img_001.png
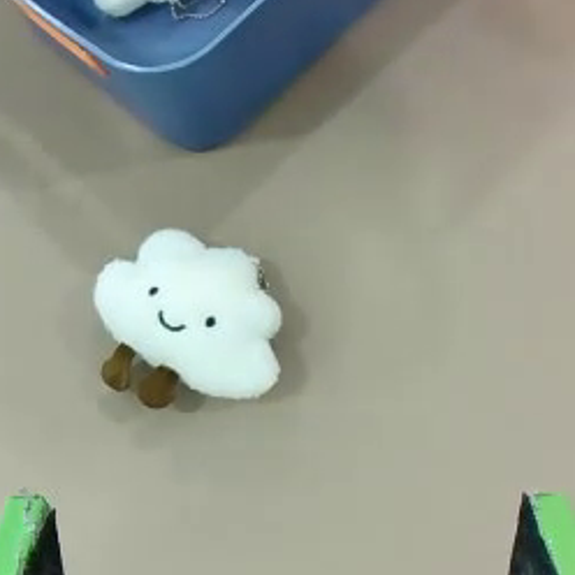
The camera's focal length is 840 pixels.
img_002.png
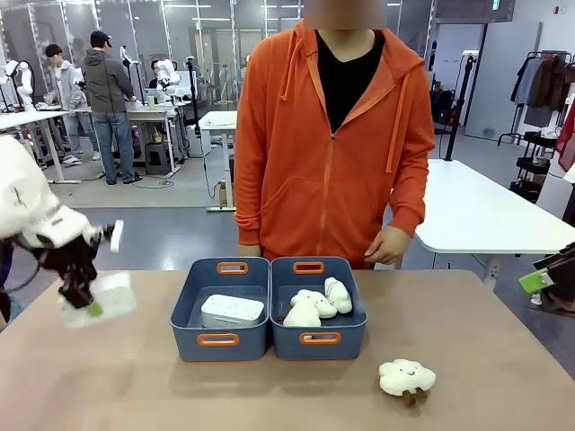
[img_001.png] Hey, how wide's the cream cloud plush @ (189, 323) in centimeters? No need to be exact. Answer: 6 centimeters
